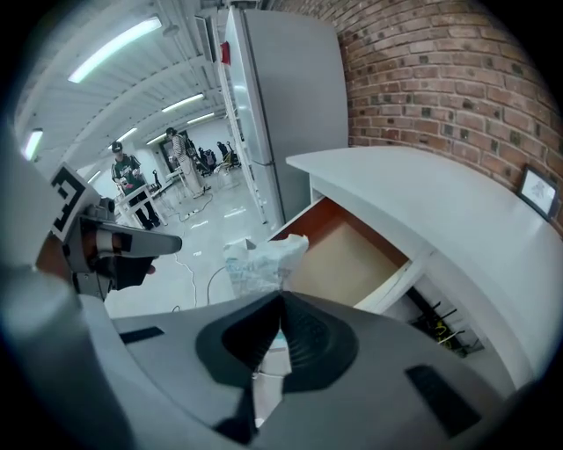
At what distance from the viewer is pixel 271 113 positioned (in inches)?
18.67

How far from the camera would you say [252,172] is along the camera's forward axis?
1.01m

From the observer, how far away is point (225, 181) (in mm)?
3058

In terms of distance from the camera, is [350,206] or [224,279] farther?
[224,279]

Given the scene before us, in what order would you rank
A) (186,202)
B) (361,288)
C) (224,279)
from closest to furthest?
1. (361,288)
2. (224,279)
3. (186,202)

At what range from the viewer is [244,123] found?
0.64 m

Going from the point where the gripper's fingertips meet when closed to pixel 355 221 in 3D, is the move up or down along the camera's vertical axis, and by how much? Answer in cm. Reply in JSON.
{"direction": "up", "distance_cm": 7.0}

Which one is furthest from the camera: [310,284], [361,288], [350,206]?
[310,284]

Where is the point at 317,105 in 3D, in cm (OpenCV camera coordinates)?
(16.6, -60.5, 50.8)

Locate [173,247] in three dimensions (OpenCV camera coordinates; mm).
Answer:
(-139, 26, 138)

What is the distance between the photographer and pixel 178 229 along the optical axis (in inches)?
65.09

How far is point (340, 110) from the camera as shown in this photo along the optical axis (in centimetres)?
55.6

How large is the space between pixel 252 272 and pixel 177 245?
11.0 centimetres

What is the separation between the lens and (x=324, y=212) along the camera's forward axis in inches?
16.21

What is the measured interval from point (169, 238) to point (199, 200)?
2.85 metres

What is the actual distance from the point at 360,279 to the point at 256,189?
109.6 cm

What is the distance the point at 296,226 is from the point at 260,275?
0.29 meters

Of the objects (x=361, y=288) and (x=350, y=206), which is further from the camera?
(x=361, y=288)

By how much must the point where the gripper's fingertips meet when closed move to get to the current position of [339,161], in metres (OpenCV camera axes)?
(0.127, -0.195, 0.150)

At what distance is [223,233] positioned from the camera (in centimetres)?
142.2

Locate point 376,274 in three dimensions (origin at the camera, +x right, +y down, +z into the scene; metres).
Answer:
(0.228, 0.117, 0.274)

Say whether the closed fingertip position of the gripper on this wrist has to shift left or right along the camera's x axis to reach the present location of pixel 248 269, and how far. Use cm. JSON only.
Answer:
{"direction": "left", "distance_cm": 2.9}

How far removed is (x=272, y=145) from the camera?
556 mm

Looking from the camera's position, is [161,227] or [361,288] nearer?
[361,288]

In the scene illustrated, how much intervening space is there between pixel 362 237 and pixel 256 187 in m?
1.01

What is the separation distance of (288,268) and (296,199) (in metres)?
0.69

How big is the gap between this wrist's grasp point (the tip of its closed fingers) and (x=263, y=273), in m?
0.02
